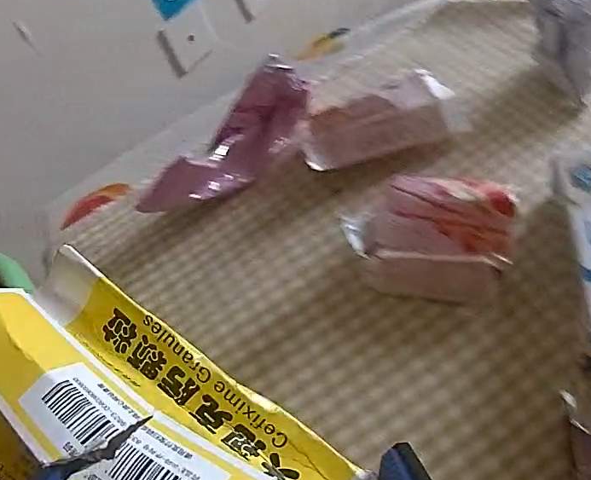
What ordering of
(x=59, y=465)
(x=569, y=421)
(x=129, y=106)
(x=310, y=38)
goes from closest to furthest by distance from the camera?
(x=59, y=465) < (x=569, y=421) < (x=129, y=106) < (x=310, y=38)

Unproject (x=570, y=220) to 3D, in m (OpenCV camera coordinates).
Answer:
(0.136, -0.014, 0.234)

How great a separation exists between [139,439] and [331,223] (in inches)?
9.42

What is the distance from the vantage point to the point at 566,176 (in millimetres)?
249

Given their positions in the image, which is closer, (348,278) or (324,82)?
(348,278)

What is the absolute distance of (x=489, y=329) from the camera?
0.25 meters

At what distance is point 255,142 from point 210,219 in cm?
6.2

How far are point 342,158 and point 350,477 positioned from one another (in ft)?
0.78

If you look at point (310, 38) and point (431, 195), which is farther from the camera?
point (310, 38)

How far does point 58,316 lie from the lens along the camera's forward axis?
0.414 feet

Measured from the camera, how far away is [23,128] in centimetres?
62.1

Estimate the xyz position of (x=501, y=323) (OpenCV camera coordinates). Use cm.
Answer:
(10.6, 3.9, 25.1)

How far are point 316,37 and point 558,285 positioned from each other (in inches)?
35.93

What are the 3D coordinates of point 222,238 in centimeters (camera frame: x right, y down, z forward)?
(-4.8, -0.1, 34.4)

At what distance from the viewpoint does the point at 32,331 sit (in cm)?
11.3

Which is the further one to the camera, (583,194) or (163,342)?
(583,194)

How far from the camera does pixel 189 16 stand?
0.78m

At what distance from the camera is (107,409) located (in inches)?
3.92

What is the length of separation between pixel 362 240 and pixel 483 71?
0.655 feet

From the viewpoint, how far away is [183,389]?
0.12 m

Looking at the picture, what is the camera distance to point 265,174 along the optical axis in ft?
1.21

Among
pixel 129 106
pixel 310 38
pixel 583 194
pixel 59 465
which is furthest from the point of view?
pixel 310 38
